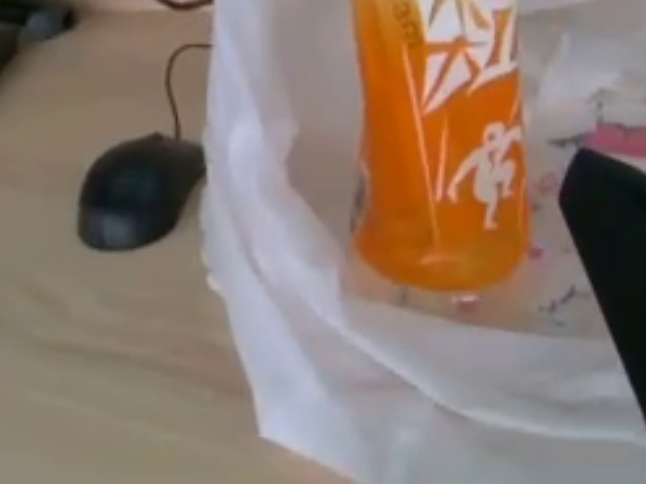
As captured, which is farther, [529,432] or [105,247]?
[105,247]

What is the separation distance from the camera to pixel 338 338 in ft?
0.938

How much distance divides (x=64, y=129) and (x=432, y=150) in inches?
12.00

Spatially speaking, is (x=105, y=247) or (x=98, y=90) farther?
(x=98, y=90)

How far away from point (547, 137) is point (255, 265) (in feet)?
0.748

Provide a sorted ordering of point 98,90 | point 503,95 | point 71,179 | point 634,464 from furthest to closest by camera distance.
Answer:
point 98,90 > point 71,179 > point 503,95 > point 634,464

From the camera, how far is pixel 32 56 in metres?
0.645

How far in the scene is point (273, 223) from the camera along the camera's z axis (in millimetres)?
294

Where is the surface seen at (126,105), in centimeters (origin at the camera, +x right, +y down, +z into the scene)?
(-12.9, -9.0, 55.3)

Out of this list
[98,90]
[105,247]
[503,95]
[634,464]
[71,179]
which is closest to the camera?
[634,464]

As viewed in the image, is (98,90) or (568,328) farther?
(98,90)

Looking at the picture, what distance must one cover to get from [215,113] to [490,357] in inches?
4.94

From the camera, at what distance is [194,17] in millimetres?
672

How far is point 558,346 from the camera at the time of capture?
31.0 cm

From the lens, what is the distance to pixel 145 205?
41.8 cm

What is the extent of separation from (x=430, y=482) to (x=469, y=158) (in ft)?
0.374

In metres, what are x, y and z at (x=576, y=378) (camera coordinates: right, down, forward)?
(0.080, 0.043, 0.296)

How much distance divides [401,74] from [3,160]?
0.302 meters

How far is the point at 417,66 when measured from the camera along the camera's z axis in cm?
29.4

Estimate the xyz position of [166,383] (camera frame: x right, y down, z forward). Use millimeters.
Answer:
(-62, 55, 333)

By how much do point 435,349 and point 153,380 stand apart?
0.113m

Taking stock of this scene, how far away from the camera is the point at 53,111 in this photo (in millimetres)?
560

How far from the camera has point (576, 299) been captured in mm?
362
